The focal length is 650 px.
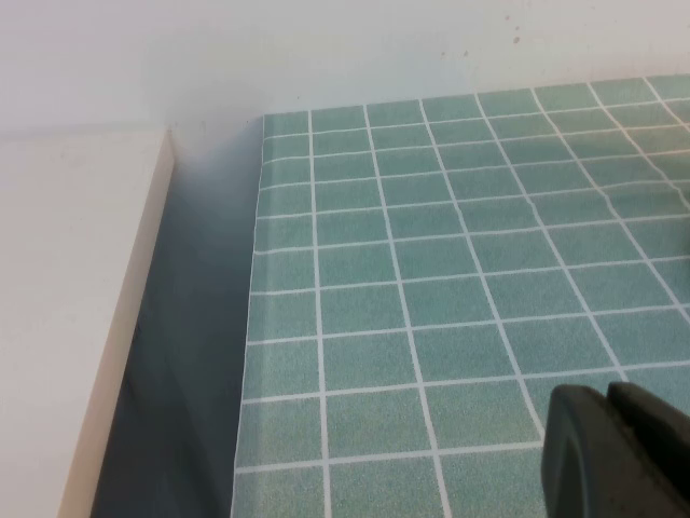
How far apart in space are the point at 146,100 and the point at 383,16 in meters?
0.236

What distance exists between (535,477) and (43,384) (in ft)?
0.883

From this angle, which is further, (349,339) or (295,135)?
(295,135)

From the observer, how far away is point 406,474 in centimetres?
30.4

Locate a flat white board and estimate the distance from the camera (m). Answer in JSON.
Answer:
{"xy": [65, 325], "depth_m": 0.414}

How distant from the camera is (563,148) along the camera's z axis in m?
0.549

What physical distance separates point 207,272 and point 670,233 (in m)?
0.486

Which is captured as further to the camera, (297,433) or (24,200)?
(24,200)

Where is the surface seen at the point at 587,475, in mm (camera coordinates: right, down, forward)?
(31, 26, 82)

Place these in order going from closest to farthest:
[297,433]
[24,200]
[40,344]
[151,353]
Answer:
[297,433] < [40,344] < [24,200] < [151,353]

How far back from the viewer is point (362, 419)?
332 mm

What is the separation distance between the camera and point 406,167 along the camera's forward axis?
0.541 meters

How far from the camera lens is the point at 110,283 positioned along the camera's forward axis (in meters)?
0.448

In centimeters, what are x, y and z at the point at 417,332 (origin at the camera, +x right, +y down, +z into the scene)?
(4.5, 3.8, 38.0)

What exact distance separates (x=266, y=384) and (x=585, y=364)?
0.173 metres

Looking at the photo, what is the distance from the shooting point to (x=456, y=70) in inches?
24.77

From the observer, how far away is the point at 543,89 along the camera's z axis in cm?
64.4

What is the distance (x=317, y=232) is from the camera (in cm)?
47.2
